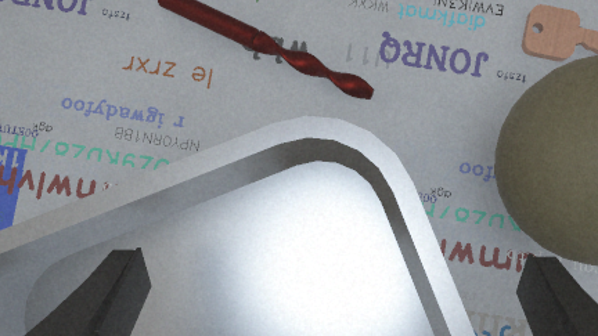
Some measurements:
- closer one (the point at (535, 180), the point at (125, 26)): The point at (535, 180)
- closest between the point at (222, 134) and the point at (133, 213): The point at (133, 213)
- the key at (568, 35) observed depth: 176 mm
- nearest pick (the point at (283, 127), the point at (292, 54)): The point at (283, 127)
